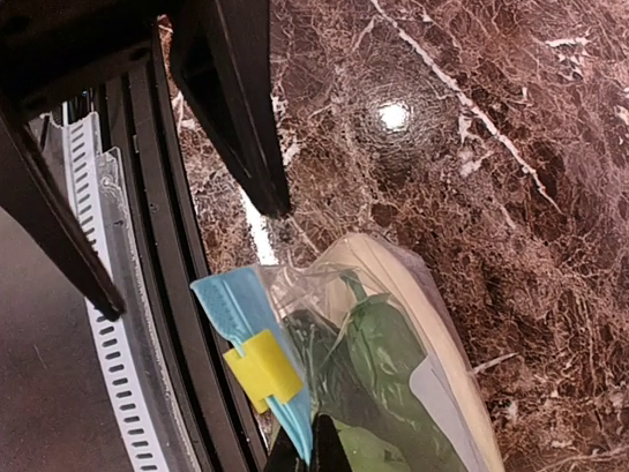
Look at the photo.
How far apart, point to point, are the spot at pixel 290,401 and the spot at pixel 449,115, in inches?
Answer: The real-world distance between the spot at pixel 290,401 and the spot at pixel 449,115 is approximately 9.2in.
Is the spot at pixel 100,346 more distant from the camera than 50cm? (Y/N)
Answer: N
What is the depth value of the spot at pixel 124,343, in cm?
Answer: The camera sees the spot at pixel 124,343 at a depth of 28.5cm.
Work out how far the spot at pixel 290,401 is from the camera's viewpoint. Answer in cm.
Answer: Seen from the camera, the spot at pixel 290,401 lies at a depth of 7.3cm.
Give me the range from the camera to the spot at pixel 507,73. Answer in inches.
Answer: The spot at pixel 507,73 is at a depth of 9.7in.
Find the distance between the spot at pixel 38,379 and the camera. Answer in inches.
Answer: From the lens, the spot at pixel 38,379 is about 12.0in away.
